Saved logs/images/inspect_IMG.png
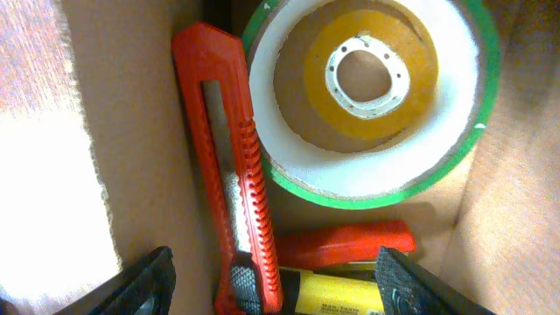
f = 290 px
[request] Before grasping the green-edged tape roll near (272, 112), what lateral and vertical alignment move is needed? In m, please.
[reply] Correction is 0.003 m to the left and 0.034 m up.
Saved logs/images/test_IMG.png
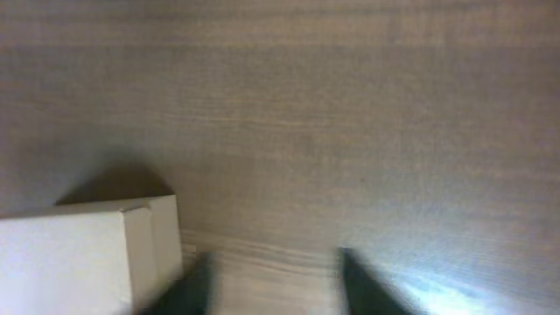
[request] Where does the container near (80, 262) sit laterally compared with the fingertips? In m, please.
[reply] Best guess: 0.192 m to the left.
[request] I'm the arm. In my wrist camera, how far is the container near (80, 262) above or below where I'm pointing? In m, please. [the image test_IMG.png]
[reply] Nudge it 0.136 m down.
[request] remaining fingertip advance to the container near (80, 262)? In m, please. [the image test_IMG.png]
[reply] 0.132 m along the approach axis.
